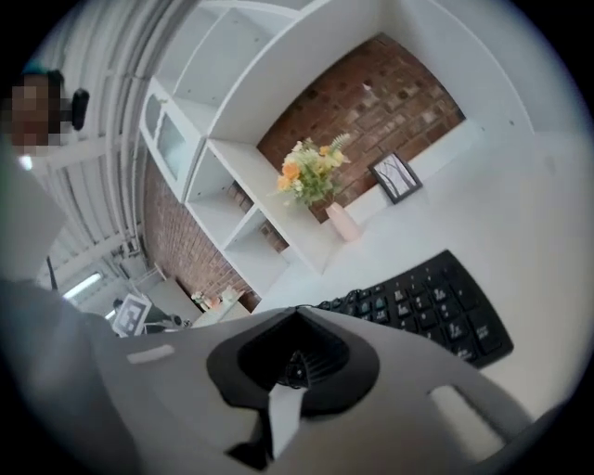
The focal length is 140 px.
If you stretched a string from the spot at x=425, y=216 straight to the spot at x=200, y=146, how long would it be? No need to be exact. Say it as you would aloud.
Fifty-nine centimetres.

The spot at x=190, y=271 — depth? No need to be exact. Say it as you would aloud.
One hundred forty-seven centimetres.

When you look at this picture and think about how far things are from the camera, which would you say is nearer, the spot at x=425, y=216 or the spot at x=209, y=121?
The spot at x=425, y=216.

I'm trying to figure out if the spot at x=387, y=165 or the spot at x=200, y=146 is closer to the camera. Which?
The spot at x=200, y=146.

